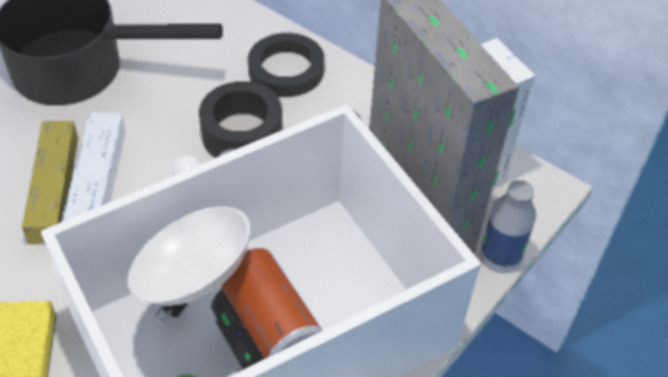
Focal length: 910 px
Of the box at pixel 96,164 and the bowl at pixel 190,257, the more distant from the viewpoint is the box.
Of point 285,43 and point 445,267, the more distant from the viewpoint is point 285,43.
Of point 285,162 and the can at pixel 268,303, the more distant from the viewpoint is point 285,162.
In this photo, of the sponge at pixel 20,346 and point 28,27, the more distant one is point 28,27.
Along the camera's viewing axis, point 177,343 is 1059 mm out.
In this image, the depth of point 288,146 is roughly 1059 mm.
